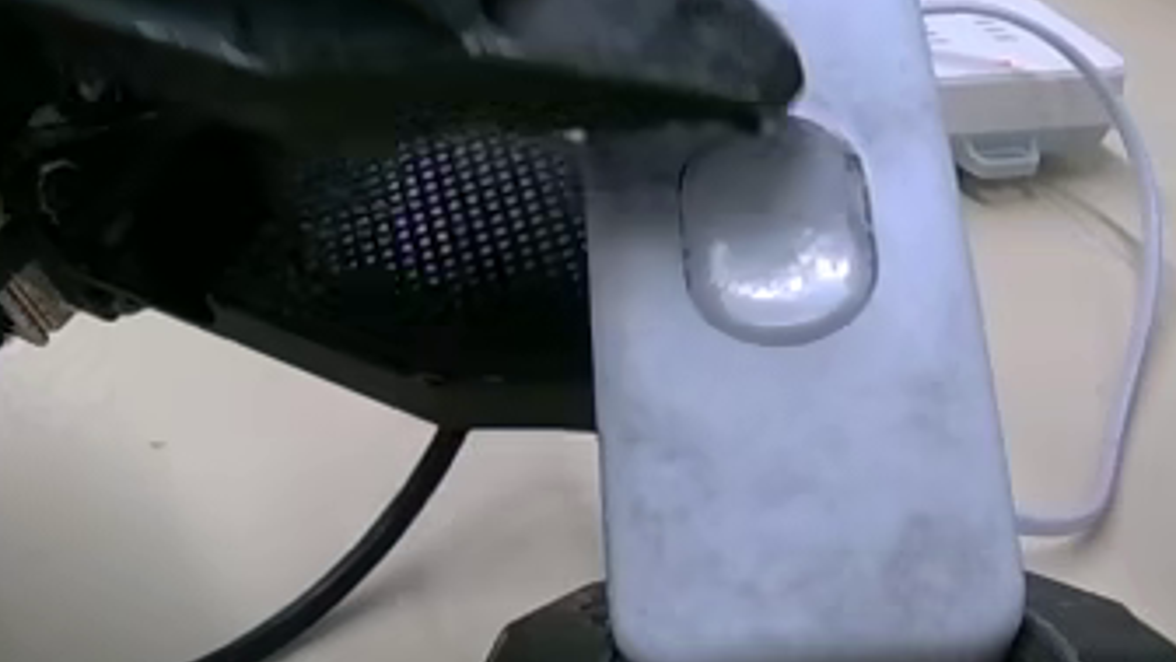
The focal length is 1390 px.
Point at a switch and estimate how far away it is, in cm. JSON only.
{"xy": [799, 359], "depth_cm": 9.0}
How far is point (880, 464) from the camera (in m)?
0.087
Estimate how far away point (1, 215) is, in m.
0.123
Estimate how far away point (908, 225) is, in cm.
9.3
